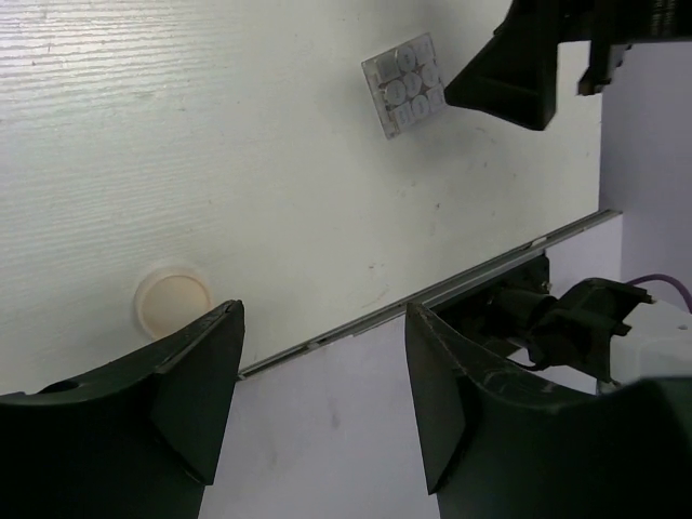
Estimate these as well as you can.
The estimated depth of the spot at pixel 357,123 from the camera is 35 centimeters.
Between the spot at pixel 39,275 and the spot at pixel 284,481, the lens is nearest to the spot at pixel 39,275.
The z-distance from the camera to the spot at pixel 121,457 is 7 centimeters.
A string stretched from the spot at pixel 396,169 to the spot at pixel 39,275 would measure 28 centimeters.
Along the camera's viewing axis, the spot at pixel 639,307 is 36 centimeters out.
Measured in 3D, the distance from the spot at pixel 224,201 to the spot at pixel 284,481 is 25 centimeters.
